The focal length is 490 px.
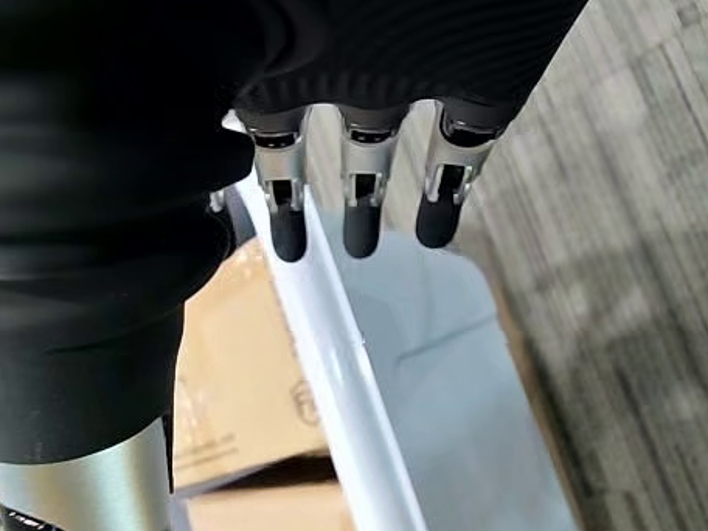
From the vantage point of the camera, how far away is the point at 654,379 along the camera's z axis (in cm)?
53.9

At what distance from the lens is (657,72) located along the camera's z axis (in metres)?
0.555

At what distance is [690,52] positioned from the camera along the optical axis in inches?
21.32

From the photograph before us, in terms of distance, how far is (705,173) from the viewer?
0.528 m

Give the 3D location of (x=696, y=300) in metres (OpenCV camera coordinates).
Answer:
(0.358, 0.038, 0.524)

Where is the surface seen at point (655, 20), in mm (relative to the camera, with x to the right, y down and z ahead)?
(315, -252, 557)

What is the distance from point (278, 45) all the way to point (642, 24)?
24.85 inches

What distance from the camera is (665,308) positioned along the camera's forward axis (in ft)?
1.764

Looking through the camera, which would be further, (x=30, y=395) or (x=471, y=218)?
(x=471, y=218)

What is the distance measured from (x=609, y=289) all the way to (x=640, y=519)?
10.49 inches

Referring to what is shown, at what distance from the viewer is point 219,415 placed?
1.000 feet

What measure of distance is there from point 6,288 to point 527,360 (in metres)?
0.622

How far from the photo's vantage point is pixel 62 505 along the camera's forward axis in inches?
2.77

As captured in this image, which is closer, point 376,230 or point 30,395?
point 30,395

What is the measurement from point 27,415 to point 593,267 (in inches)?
23.75

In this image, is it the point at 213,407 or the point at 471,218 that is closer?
the point at 213,407

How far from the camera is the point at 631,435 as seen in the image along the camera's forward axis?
1.796ft

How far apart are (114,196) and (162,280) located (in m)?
0.012

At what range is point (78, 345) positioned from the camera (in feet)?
0.191

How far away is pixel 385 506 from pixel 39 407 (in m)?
0.185

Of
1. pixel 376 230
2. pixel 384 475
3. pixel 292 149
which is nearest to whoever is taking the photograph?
pixel 292 149

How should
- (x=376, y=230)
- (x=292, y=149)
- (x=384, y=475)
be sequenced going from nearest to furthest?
(x=292, y=149), (x=376, y=230), (x=384, y=475)

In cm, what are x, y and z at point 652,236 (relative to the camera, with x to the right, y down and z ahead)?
(32.2, -2.9, 54.8)
